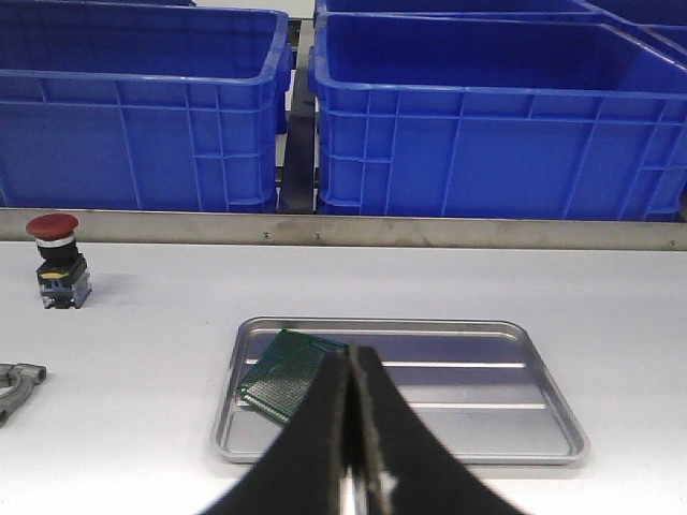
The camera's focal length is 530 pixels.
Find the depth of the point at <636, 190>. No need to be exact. ~57 centimeters
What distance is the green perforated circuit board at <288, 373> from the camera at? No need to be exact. ~39 centimeters
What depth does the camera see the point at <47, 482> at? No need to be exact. ~31 centimeters
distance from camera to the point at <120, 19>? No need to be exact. ~75 centimeters
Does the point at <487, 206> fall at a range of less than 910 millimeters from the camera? yes
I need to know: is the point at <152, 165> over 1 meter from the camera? no
